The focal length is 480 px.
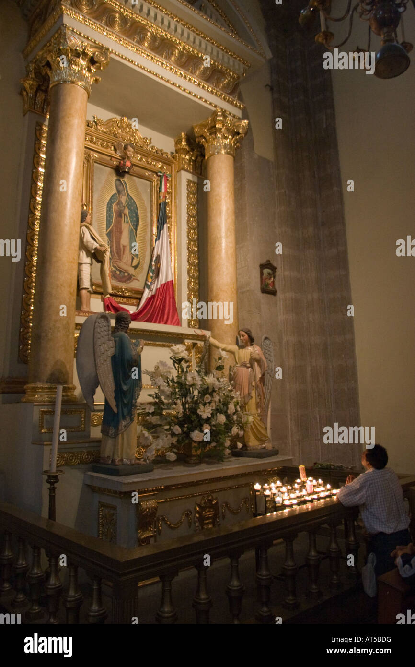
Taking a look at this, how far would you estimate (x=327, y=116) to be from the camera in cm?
920

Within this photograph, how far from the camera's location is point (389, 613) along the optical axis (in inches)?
109

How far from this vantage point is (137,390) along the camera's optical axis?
14.7 ft

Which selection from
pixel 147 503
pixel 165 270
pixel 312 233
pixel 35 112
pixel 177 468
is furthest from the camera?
pixel 312 233

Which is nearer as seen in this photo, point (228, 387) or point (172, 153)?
point (228, 387)

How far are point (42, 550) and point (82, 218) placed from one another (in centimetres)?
401

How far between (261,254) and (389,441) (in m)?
3.71

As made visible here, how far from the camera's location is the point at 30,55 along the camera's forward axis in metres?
6.13

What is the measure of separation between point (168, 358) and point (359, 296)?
12.2 ft

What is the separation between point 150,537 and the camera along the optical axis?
398cm

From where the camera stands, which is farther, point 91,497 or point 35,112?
point 35,112

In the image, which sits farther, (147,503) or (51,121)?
(51,121)

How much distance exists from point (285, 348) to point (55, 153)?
482cm

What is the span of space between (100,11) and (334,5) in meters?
5.57

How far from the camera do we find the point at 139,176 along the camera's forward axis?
24.3 ft

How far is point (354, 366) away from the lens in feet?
27.1

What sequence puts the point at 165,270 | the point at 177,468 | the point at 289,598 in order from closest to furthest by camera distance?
the point at 289,598 < the point at 177,468 < the point at 165,270

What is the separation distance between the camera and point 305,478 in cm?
502

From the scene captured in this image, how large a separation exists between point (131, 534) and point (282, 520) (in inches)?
63.1

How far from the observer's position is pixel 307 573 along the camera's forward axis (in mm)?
3484

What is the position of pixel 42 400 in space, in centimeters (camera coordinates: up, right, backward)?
(-67, -166, -485)

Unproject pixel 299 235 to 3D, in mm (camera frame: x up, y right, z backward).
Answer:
(1826, 1719, -9023)

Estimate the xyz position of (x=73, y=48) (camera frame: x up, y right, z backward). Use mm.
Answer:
(3360, -1582, -5691)
